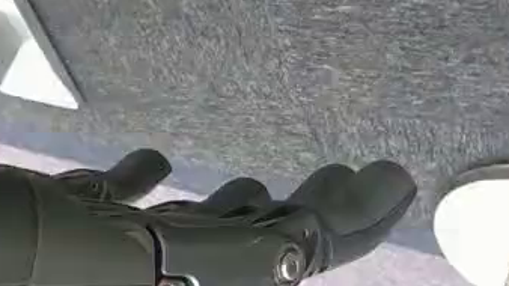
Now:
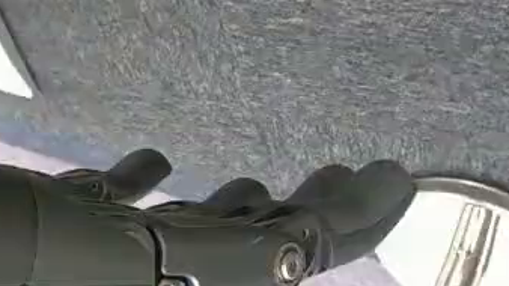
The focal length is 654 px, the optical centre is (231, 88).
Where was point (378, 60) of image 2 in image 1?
[433, 44]
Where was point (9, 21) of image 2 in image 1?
[51, 32]
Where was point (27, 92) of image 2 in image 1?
[73, 103]
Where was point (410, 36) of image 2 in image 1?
[467, 15]
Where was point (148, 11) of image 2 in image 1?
[190, 11]
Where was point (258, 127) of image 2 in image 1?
[309, 123]
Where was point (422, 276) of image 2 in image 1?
[492, 271]
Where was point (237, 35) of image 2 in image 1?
[283, 29]
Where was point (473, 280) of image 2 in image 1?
out of view
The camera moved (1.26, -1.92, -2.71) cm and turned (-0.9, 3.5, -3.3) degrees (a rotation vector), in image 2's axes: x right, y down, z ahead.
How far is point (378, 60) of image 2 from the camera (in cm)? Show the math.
Match in image 1: (433, 44)
Lens distortion: small
With the camera's turn undone = (433, 44) rotated by (0.9, -3.5, 3.3) degrees = (393, 45)
Disparity in x = 393 − 378 = 15 px
Pixels from centre = 393 − 231 = 162 px
Depth = (focal length × move right − pixels from centre × move ahead) / disparity = (654 × 1.26 − 162 × (-2.71)) / 15 = (824.04 − (-439.02)) / 15 = 1263.06 / 15 = 84.2 cm
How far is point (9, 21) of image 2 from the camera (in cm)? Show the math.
Match in image 1: (51, 32)
Lens distortion: small
With the camera's turn undone = (51, 32) rotated by (0.9, -3.5, 3.3) degrees = (11, 9)
Disparity in y = 9 − 21 = -12 px
Pixels from centre = 9 − 88 = -79 px
Depth = (focal length × move down − pixels from centre × move ahead) / disparity = (654 × (-1.92) − (-79) × (-2.71)) / (-12) = (-1255.68 − 214.09) / (-12) = -1469.77 / (-12) = 122.5 cm
